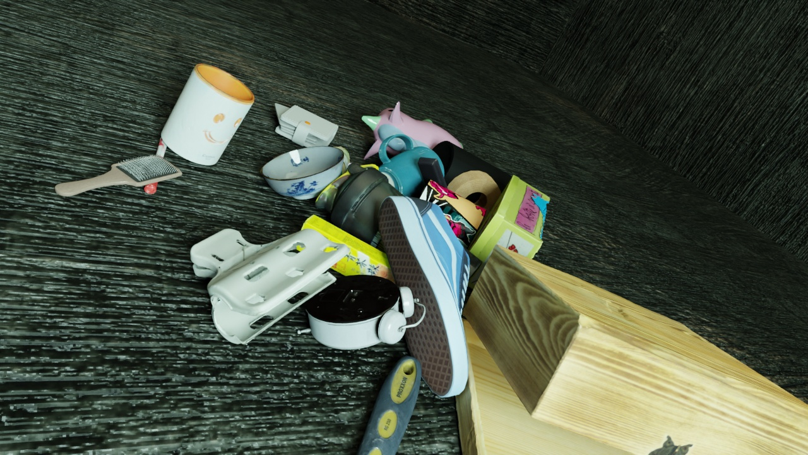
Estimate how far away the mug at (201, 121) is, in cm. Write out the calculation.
Edge pixels: (231, 74), (184, 159)
Real span across the view ≈ 12.7 cm
Span in pixels = sqrt((231 - 184)^2 + (159 - 74)^2) = 97 px
Focal length ≈ 580 px
Distance from the camera = focal length * real span / span in pixels = 580 * 12.7 / 97 = 75.9 cm
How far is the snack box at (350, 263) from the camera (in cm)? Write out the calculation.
Edge pixels: (301, 229), (393, 280)
Real span across the view ≈ 12.8 cm
Span in pixels = sqrt((393 - 301)^2 + (280 - 229)^2) = 105 px
Distance from the camera = focal length * real span / span in pixels = 580 * 12.8 / 105 = 70.7 cm
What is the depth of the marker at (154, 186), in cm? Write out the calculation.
Edge pixels: (164, 143), (148, 194)
Real span across the view ≈ 6.6 cm
Span in pixels = sqrt((164 - 148)^2 + (194 - 143)^2) = 53 px
Distance from the camera = focal length * real span / span in pixels = 580 * 6.6 / 53 = 72.2 cm
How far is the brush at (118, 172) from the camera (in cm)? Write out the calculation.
Edge pixels: (54, 190), (172, 164)
Real span across the view ≈ 13.3 cm
Span in pixels = sqrt((172 - 54)^2 + (190 - 164)^2) = 121 px
Distance from the camera = focal length * real span / span in pixels = 580 * 13.3 / 121 = 63.8 cm
